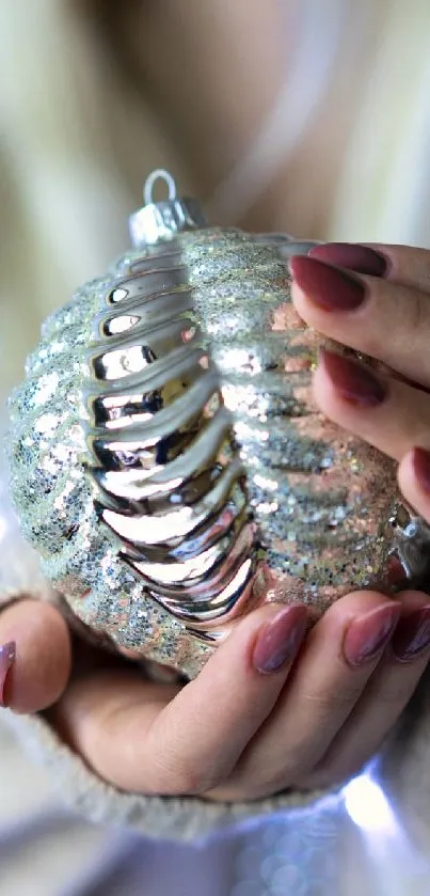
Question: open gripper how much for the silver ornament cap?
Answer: 1.4 centimetres

